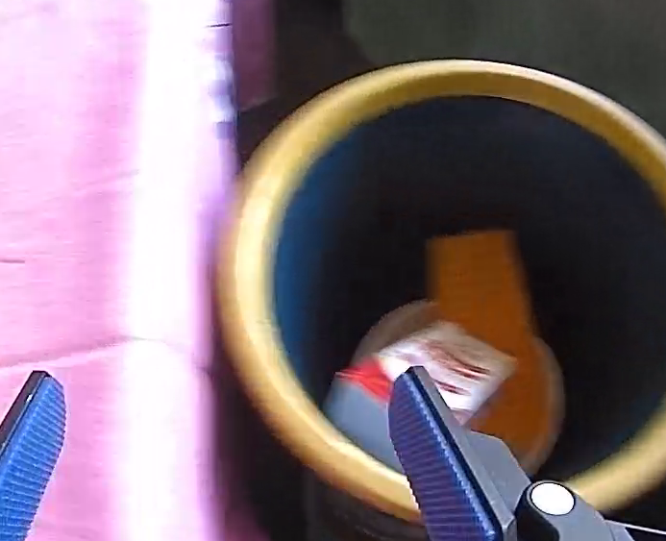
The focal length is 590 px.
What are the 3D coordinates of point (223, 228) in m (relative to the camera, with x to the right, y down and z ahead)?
(-0.050, -0.019, 0.271)

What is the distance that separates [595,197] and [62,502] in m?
0.290

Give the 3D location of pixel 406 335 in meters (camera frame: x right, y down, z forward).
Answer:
(0.047, 0.041, 0.372)

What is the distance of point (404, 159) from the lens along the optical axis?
0.328m

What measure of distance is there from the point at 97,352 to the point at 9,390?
0.115 feet

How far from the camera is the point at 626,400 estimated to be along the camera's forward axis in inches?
10.23

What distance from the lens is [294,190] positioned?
0.286 m

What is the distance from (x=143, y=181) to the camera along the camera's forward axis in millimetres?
219

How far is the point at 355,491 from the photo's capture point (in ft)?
0.643

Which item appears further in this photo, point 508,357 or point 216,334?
point 508,357

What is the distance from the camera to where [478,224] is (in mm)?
365

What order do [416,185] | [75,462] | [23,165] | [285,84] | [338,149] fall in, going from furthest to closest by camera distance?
[285,84]
[416,185]
[338,149]
[23,165]
[75,462]

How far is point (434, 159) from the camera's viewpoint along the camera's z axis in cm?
33.1

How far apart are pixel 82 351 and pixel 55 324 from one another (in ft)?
0.054

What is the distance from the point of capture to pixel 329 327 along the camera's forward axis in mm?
348

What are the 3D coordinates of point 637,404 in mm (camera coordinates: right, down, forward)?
(141, 61, 242)

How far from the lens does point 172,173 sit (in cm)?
22.8

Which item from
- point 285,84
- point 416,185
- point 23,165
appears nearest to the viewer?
point 23,165

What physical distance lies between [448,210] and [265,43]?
1.181 ft

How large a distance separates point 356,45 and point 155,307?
1.139 metres

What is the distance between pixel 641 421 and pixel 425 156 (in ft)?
0.605

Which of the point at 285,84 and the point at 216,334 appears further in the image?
the point at 285,84
